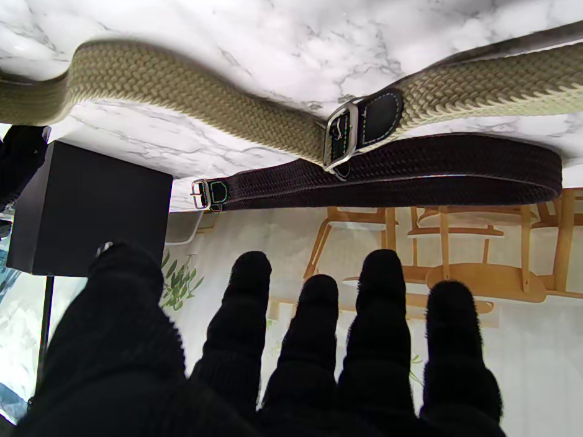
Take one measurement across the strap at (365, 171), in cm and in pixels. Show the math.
Actual span ≈ 33.0 cm
Edges: (236, 174), (561, 167)
Span in the image = √((561 - 236)² + (174 - 167)²) = 325 px
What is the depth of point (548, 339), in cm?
51.8
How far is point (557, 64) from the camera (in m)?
0.153
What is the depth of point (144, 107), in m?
0.268
